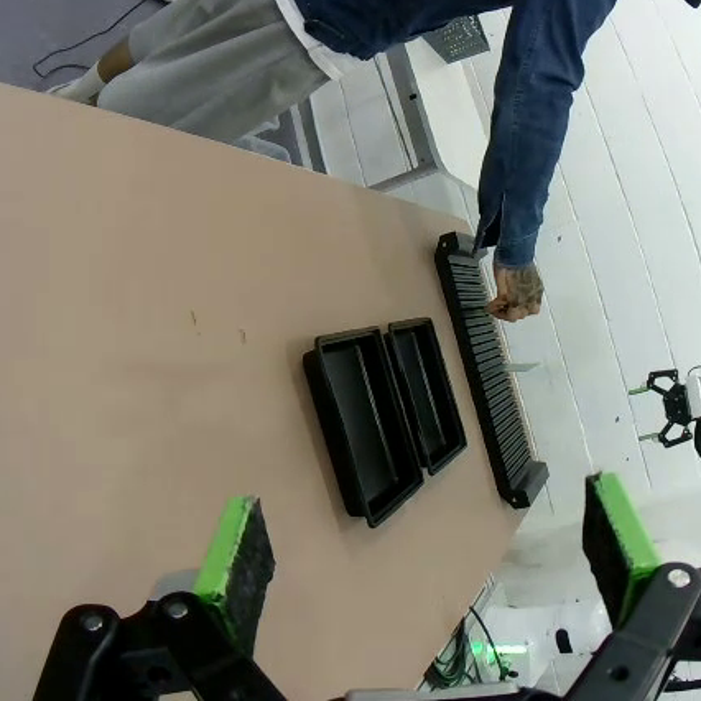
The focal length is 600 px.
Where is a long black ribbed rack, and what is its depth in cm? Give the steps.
Location: (519, 474)
Edges: (443, 235), (531, 504)
Size in pixels = √((531 − 443)² + (504 − 235)²) = 283 px
Real size ≈ 48.2 cm
Depth = focal length × real size ÷ size in pixels = 600 × 48.2 ÷ 283 = 102.2 cm
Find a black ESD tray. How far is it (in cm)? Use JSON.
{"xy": [348, 367], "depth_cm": 63.6}
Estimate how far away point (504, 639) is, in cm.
101.8
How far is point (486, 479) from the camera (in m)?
0.93
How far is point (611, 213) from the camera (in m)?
2.00
